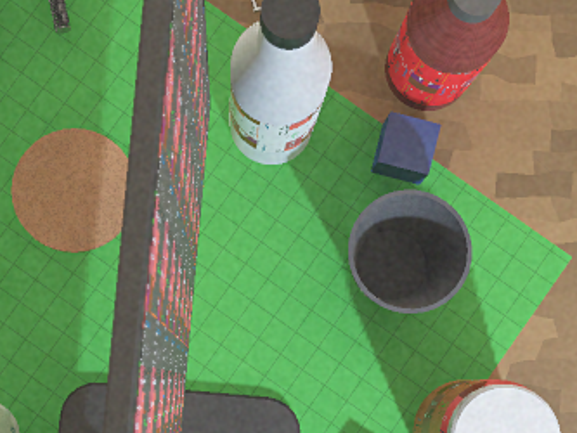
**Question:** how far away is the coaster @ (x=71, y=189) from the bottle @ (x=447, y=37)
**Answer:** approximately 28.2 centimeters

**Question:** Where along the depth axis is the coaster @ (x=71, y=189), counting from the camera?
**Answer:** approximately 74.8 centimeters

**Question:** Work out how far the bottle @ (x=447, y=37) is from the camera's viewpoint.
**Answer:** approximately 65.7 centimeters

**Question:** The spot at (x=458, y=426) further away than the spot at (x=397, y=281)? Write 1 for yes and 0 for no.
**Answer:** 0

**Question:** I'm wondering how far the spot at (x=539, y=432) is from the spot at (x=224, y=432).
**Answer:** approximately 21.8 centimeters

